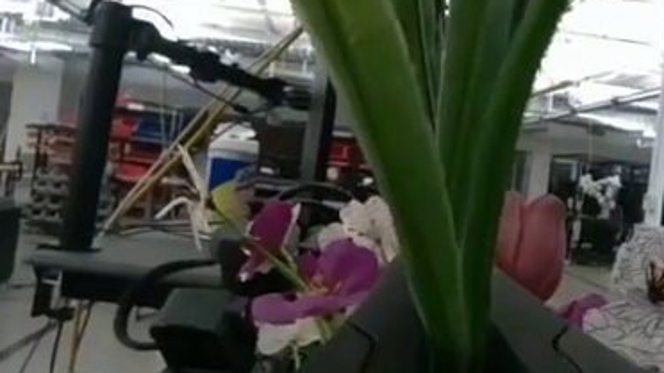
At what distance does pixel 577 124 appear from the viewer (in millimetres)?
4109

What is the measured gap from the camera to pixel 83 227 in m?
0.848

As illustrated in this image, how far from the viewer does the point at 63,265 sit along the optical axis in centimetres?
80.8

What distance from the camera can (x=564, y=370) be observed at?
0.061 m

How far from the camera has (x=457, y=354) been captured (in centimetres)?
7.9

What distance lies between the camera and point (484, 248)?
81mm

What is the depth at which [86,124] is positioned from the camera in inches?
33.44

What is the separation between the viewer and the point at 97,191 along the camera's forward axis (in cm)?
85.8
